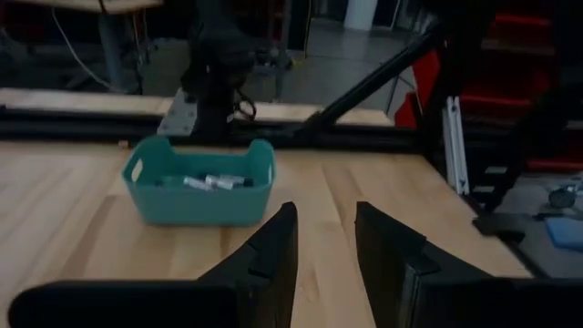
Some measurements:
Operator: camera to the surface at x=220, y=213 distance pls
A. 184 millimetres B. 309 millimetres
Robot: B. 309 millimetres
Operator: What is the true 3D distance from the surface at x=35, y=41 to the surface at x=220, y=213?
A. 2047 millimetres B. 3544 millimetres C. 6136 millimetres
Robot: B. 3544 millimetres
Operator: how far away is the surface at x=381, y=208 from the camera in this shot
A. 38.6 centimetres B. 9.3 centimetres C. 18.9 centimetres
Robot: A. 38.6 centimetres
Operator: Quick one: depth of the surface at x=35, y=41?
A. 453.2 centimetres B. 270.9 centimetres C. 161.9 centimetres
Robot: B. 270.9 centimetres
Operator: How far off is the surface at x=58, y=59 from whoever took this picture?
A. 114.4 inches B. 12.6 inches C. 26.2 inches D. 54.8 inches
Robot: A. 114.4 inches
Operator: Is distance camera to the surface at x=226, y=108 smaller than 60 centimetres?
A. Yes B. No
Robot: A. Yes
